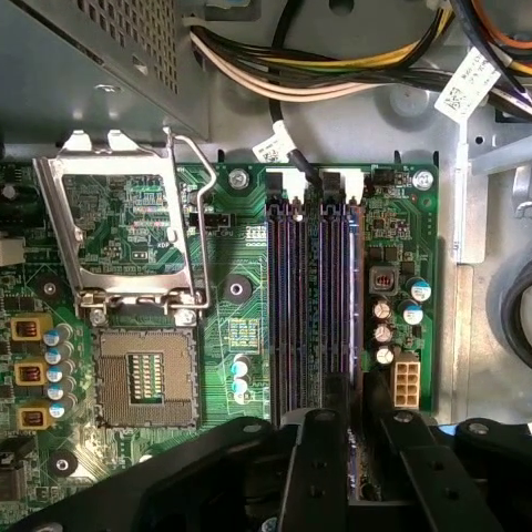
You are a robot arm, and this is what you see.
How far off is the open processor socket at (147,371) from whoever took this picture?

Roughly 17.8 centimeters from the viewpoint.

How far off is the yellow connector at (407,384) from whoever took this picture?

Roughly 17.1 centimeters from the viewpoint.

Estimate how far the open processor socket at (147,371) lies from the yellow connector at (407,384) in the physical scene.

approx 10.5 centimeters

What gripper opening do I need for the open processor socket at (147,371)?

Around 4.0 centimeters across.

